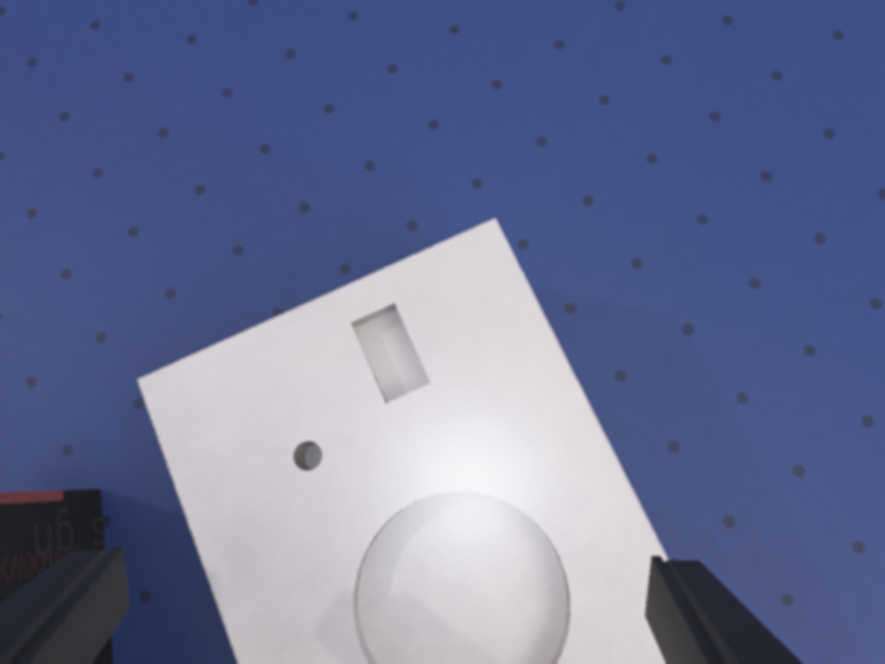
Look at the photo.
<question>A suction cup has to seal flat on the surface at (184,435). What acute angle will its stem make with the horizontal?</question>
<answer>roughly 90 deg</answer>
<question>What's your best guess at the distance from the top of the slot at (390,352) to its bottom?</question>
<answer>roughly 0.005 metres</answer>
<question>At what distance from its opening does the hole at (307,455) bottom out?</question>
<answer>roughly 0.008 metres</answer>
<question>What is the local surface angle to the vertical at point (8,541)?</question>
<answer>roughly 0 deg</answer>
